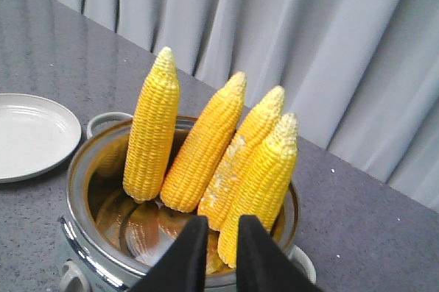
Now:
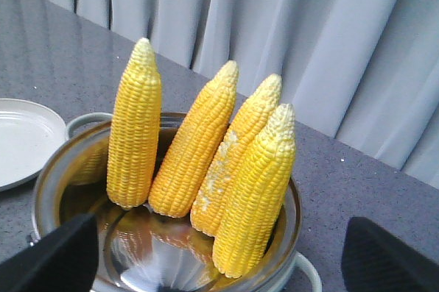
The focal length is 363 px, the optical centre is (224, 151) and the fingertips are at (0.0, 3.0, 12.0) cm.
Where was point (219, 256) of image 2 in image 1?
[224, 247]
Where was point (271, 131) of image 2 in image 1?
[277, 136]
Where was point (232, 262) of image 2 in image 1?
[236, 253]
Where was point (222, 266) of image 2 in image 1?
[226, 257]
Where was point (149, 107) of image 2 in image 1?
[168, 110]
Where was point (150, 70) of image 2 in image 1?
[171, 77]
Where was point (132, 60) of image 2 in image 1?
[155, 66]
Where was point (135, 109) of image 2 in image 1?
[156, 111]
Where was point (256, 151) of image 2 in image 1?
[263, 154]
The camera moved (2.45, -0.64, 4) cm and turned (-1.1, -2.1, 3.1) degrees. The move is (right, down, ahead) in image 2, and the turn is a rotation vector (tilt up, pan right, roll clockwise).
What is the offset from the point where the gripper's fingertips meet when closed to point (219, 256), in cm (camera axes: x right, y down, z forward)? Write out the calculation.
In image 1: (224, 247)
Lens distortion: small
With the camera's turn undone = (224, 247) rotated by (1.1, 2.1, -3.1) degrees = (242, 239)
Parallax in x = 242 − 219 = 23 px
Pixels from centre = 242 − 224 = 18 px
Depth = (focal length × move right − pixels from centre × move ahead) / parallax = (363 × 2.45 − 18 × 4) / 23 = (889.35 − 72) / 23 = 817.35 / 23 = 35.5 cm
Right of the camera = (x − centre x) × depth / focal length = (219 − 224) × 35.5 / 363 = -0.5 cm
Down from the camera = (y − centre y) × depth / focal length = (256 − 151) × 35.5 / 363 = 10.3 cm
From the fingertips = (right, down, depth) − fingertips = (-0.5, 10.3, 35.5) − (0.0, 3.0, 12.0) = (-0.5, 7.3, 23.5) cm
Between the fingers? no
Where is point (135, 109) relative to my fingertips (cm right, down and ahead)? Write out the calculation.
In image 1: (156, 111)
Lens distortion: small
With the camera's turn undone = (156, 111) rotated by (1.1, 2.1, -3.1) degrees = (167, 108)
Parallax in x = 167 − 135 = 32 px
Pixels from centre = 167 − 224 = -57 px
Depth = (focal length × move right − pixels from centre × move ahead) / parallax = (363 × 2.45 − (-57) × 4) / 32 = (889.35 − (-228)) / 32 = 1117.35 / 32 = 34.9 cm
Right of the camera = (x − centre x) × depth / focal length = (135 − 224) × 34.9 / 363 = -8.6 cm
Down from the camera = (y − centre y) × depth / focal length = (109 − 151) × 34.9 / 363 = -4.0 cm
From the fingertips = (right, down, depth) − fingertips = (-8.6, -4.0, 34.9) − (0.0, 3.0, 12.0) = (-8.6, -7.0, 22.9) cm
Between the fingers? no
